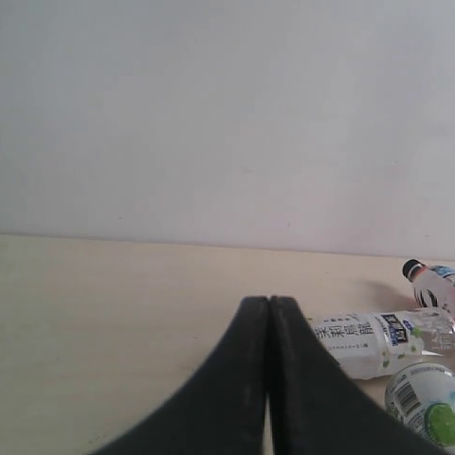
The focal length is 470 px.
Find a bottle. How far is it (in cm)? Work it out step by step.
Pixel: (372, 345)
Edges: (384, 313), (388, 374)
Size in the image = sqrt((388 - 384)^2 + (374 - 313)^2) = 61 px
Actual size: about 5.9 cm
Distance from the camera = focal length * actual size / size in the image = 470 * 5.9 / 61 = 45.5 cm
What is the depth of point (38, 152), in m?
0.60
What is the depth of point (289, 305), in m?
0.11
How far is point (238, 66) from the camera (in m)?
0.61
